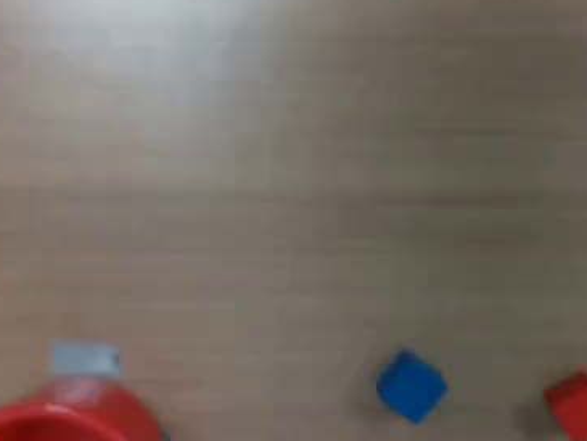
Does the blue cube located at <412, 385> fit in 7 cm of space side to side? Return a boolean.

True

